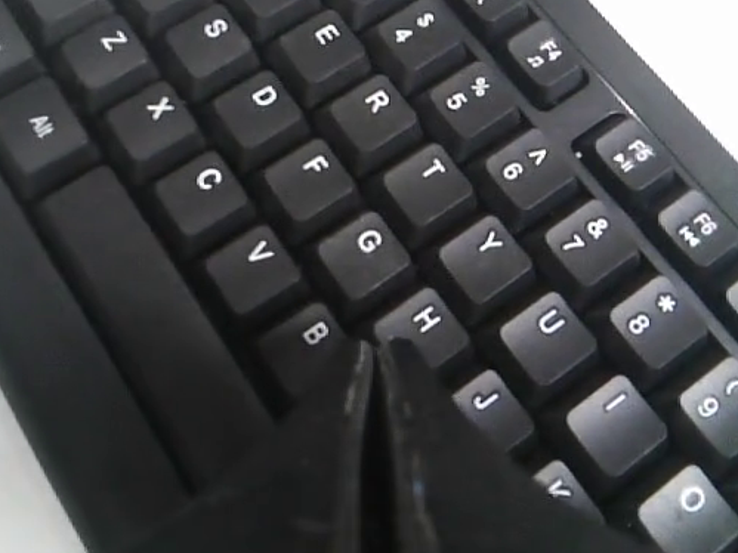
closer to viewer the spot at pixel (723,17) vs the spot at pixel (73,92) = the spot at pixel (73,92)
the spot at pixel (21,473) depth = 14.8cm
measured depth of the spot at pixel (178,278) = 14.0cm
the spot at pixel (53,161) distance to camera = 14.5cm
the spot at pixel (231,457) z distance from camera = 13.3cm
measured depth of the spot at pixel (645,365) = 13.8cm
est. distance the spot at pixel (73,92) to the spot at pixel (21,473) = 7.8cm
